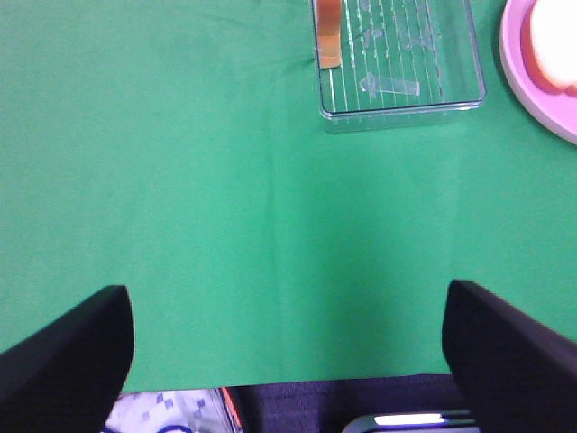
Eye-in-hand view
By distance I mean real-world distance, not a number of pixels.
How far do you reckon pixel (242, 116) is from pixel (370, 208)? Roughly is fine.
Answer:
Approx. 14 cm.
camera to pixel (57, 113) distance pls
Roughly is fine.
Answer:
Approx. 41 cm.
the depth at pixel (242, 116)? Roughly is fine.
Answer:
Approx. 41 cm.
